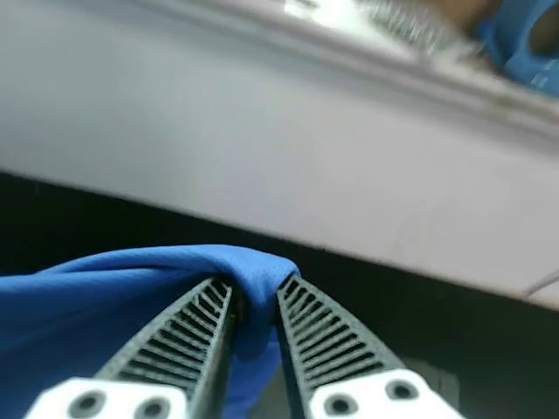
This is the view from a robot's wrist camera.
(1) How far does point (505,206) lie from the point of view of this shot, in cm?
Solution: The camera sees point (505,206) at a depth of 49.0 cm.
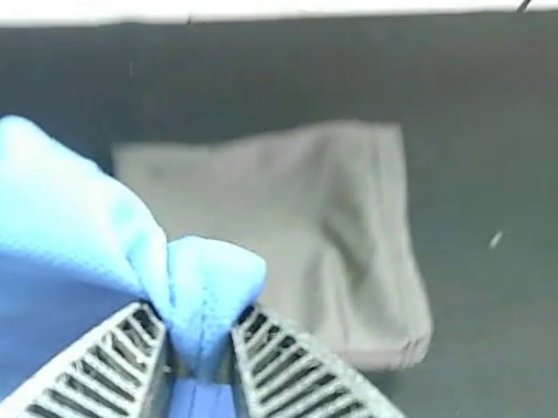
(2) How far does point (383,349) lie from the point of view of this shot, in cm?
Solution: The camera sees point (383,349) at a depth of 39.7 cm.
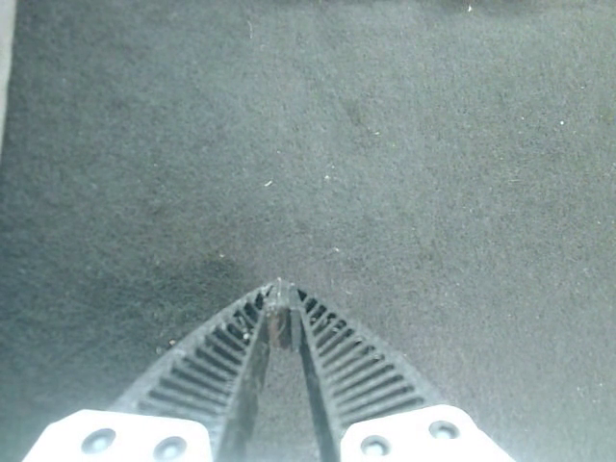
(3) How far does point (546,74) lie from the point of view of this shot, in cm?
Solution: The camera sees point (546,74) at a depth of 21.0 cm.
